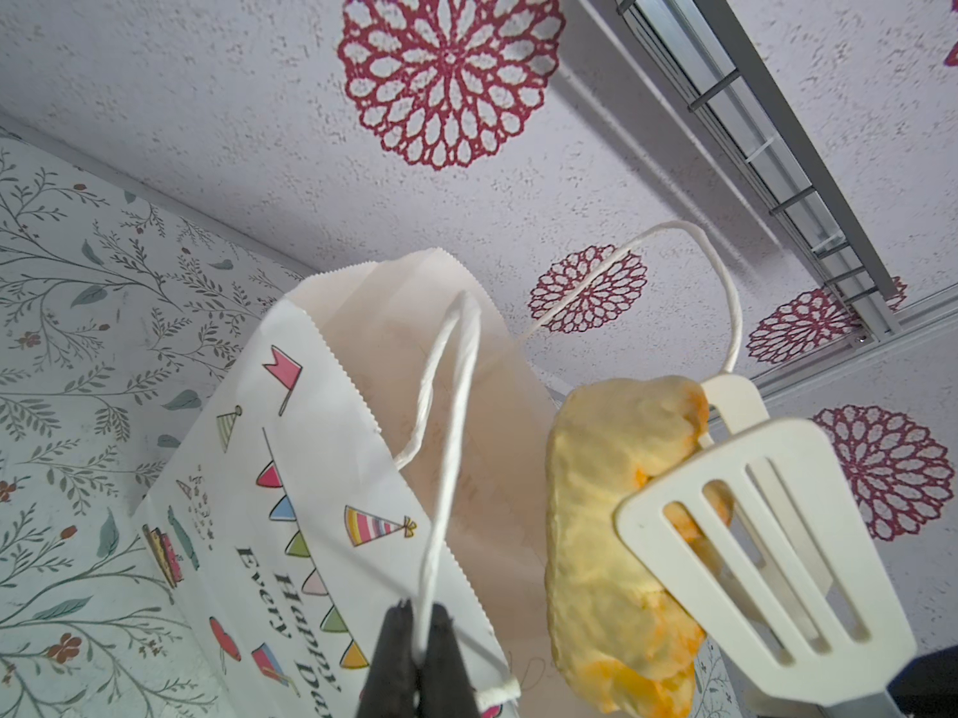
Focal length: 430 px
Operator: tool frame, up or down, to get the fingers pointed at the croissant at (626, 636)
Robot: down
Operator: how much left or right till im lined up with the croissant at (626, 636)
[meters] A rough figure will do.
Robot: 0.07m to the right
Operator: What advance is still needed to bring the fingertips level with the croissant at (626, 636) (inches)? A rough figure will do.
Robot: 1in
